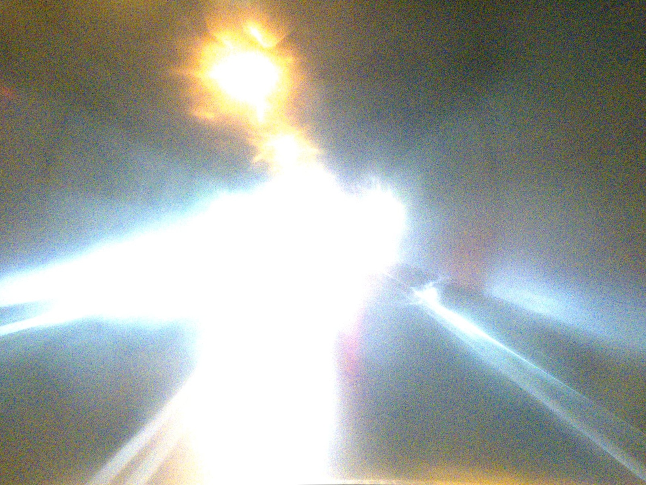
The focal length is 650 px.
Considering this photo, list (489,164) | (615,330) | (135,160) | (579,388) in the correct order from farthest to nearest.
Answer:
(135,160) → (489,164) → (615,330) → (579,388)

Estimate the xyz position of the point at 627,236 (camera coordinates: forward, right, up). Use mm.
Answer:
(8315, 3948, 72)

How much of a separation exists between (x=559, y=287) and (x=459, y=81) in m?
6.47

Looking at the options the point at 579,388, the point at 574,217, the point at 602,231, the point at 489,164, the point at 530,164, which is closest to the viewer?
the point at 579,388

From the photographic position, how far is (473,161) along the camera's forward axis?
1719 cm

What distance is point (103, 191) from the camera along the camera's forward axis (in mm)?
19073

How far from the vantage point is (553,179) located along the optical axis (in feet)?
37.0

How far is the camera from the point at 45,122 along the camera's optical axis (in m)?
14.7

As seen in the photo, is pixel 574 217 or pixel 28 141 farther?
pixel 28 141

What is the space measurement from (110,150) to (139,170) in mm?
2898

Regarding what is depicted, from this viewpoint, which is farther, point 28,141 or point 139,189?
point 139,189

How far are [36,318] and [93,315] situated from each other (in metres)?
1.53

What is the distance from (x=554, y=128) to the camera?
35.6 feet

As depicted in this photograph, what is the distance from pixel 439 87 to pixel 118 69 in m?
7.46

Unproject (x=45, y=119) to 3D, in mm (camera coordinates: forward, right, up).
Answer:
(14613, -6122, 2584)

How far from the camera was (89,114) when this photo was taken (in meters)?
16.8

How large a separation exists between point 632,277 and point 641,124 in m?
1.83

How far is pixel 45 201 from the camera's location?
1522cm

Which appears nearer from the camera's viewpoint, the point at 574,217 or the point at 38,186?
the point at 574,217

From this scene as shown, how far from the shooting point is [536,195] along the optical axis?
11.8m

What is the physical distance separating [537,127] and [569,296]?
3.10 meters

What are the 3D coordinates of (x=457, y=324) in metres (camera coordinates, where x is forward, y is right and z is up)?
(11.32, 2.35, -1.36)

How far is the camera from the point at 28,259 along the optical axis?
14.1 m
